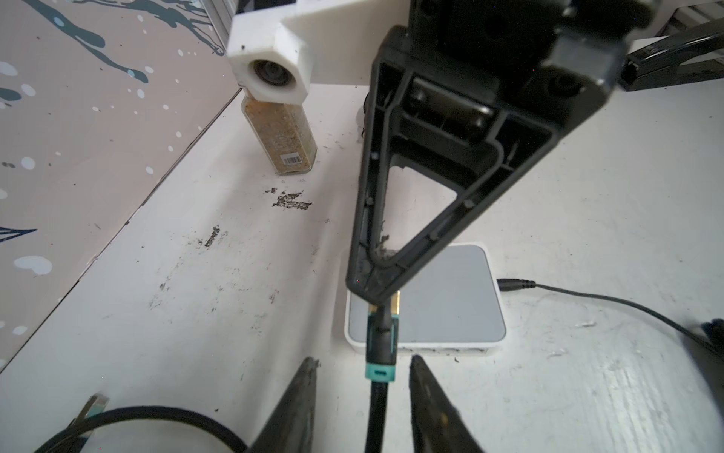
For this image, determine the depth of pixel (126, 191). 36.0 cm
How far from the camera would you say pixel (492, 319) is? 15.8 cm
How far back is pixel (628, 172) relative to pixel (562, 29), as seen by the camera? 16.1 cm
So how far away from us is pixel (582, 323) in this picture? 16.6 cm
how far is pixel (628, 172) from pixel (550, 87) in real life 24.4 cm
